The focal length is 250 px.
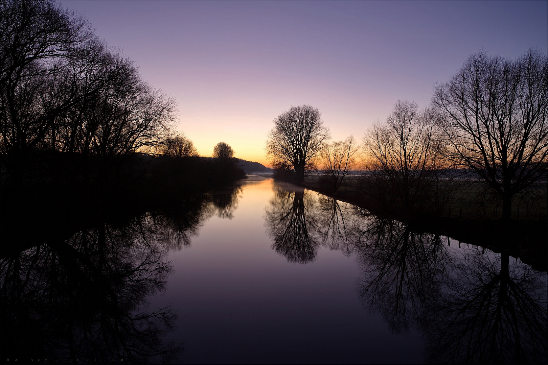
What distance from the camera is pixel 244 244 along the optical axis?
10.4 meters

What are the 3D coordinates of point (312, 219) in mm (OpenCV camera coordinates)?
(2494, 2406, 16016)

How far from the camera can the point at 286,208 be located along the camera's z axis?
2042 cm

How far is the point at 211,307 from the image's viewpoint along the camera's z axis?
5375mm

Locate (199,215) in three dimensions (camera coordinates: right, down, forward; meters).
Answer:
(-5.03, 2.22, 16.61)

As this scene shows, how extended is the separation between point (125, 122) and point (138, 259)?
1448cm

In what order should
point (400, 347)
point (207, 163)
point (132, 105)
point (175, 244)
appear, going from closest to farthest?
point (400, 347)
point (175, 244)
point (132, 105)
point (207, 163)

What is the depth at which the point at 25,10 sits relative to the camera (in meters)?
9.90

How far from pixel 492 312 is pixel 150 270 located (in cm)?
884

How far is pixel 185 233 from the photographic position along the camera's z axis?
11883 millimetres

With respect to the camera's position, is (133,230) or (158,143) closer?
(133,230)

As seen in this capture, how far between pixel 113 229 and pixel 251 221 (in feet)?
23.4

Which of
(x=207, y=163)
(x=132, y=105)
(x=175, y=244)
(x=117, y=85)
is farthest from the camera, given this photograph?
(x=207, y=163)

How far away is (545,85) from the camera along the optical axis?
11.0m

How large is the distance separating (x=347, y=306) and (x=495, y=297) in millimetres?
3887

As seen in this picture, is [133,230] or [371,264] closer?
[371,264]

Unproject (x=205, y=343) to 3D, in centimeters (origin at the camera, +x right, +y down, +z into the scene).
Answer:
(-116, 274, 418)

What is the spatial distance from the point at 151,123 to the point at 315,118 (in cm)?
2726

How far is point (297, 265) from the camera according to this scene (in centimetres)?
813

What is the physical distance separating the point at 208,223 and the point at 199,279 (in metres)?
7.42

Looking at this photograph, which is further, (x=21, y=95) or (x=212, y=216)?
(x=212, y=216)

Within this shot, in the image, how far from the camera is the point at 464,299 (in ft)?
19.9

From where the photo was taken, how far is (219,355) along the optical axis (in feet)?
12.8
